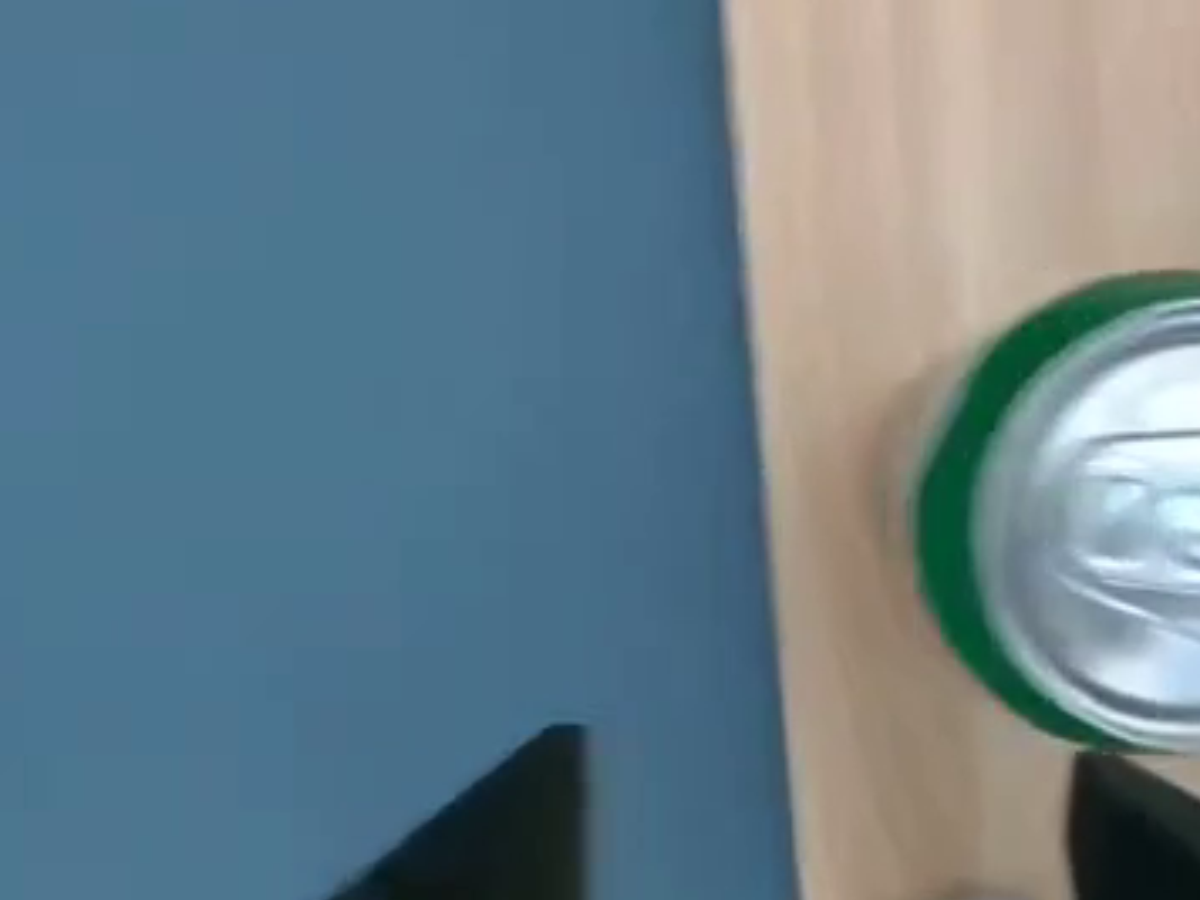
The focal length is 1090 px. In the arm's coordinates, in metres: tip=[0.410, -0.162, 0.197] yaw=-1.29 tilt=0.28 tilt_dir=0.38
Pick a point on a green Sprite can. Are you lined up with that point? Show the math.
Green Sprite can: pixel (1171, 487)
Where the gripper would land: (795, 631)
Error right in the picture ≈ 0.045 m
Error up in the picture ≈ 0.031 m
Picture right, in the arm's axes = (cos(yaw), sin(yaw)) = (cos(-1.29), sin(-1.29)) = (0.277, -0.961)
Picture up, in the arm's axes = (-sin(yaw), cos(yaw)) = (0.961, 0.277)
Move = error right × picture right + error up × picture up = 0.045 × (0.277, -0.961) + 0.031 × (0.961, 0.277) = (0.042, -0.035) m
Target = tip + move = (0.410, -0.162) + (0.042, -0.035) = (0.452, -0.197) m
Length of the move = √(0.042² + (-0.035)²) = 0.055 m
Lined up (within 0.02 m)? 0.055 ≥ 0.02, so no
